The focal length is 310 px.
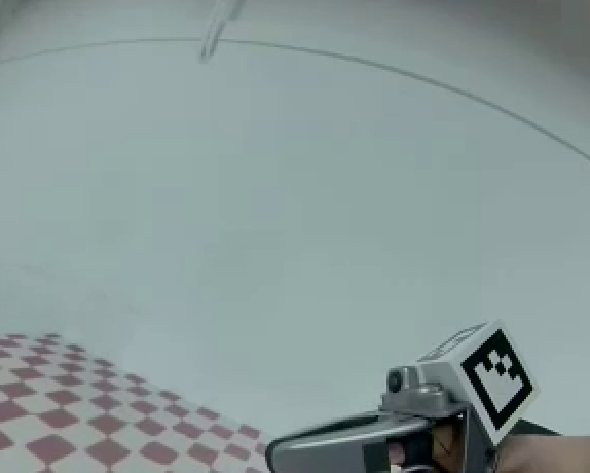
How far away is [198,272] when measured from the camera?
3.255ft

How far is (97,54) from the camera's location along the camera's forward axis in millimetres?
1233

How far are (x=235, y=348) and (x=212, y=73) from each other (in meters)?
1.04

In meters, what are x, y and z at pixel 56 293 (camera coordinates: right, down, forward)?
(-0.926, 0.182, 0.973)

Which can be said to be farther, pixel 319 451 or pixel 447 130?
pixel 447 130

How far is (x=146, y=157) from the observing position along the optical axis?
109.1 centimetres

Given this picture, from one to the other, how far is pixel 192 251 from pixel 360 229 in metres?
0.56

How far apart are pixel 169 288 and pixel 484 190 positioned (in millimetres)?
1125

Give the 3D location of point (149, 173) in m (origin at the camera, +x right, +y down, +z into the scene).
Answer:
(-0.520, -0.251, 1.075)

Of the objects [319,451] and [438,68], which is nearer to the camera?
[319,451]

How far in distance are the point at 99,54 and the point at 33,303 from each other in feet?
3.89

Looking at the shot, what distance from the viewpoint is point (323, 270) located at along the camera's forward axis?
3.266 feet

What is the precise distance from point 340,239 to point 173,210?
57.0cm

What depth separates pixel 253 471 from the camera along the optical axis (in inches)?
20.33

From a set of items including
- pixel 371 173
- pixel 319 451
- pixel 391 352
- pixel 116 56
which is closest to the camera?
pixel 319 451

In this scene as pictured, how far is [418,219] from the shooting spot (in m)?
1.03

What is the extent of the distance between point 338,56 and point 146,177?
0.84 metres

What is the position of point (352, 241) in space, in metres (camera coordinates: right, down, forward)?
(0.182, 0.014, 1.016)

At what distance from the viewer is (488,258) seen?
3.312ft

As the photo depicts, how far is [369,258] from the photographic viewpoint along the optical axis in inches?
39.55

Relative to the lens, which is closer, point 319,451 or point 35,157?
point 319,451

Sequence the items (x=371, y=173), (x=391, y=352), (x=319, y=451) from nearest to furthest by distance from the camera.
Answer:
(x=319, y=451)
(x=391, y=352)
(x=371, y=173)

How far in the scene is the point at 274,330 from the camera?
953 millimetres
